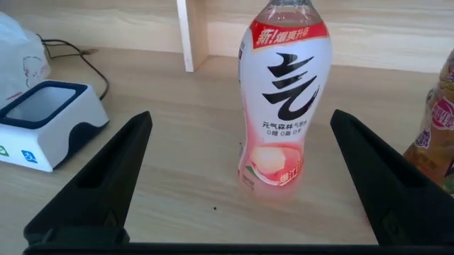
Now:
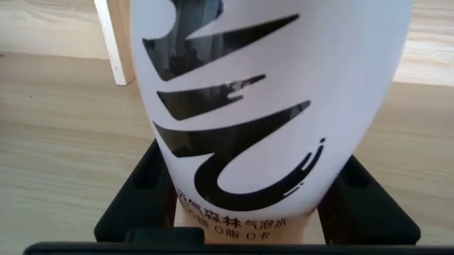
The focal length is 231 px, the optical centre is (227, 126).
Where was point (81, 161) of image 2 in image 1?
[177, 120]
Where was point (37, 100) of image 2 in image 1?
[135, 82]
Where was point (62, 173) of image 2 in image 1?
[167, 125]
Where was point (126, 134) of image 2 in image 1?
[201, 105]
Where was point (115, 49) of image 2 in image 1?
[186, 45]
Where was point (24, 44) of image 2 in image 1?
[112, 40]
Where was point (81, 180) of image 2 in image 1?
[180, 130]
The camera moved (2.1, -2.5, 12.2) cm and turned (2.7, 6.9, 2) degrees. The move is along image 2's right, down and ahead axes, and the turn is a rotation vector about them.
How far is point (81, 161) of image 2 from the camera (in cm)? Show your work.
Match in image 1: (177, 120)
Lens distortion: small
With the camera's turn undone = (177, 120) rotated by (-2.7, -6.9, -2) degrees = (147, 133)
Parallax in x = 147 - 81 = 66 px
Pixels from centre = 147 - 227 = -80 px
Depth = (focal length * move right - pixels from centre * move ahead) / parallax = (231 * 2.1 - (-80) * 12.2) / 66 = (485.1 - (-976)) / 66 = 1461.1 / 66 = 22.1 cm
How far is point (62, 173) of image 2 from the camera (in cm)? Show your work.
Match in image 1: (167, 125)
Lens distortion: small
With the camera's turn undone = (167, 125) rotated by (-2.7, -6.9, -2) degrees = (136, 139)
Parallax in x = 136 - 62 = 74 px
Pixels from centre = 136 - 227 = -91 px
Depth = (focal length * move right - pixels from centre * move ahead) / parallax = (231 * 2.1 - (-91) * 12.2) / 74 = (485.1 - (-1110.2)) / 74 = 1595.3 / 74 = 21.6 cm
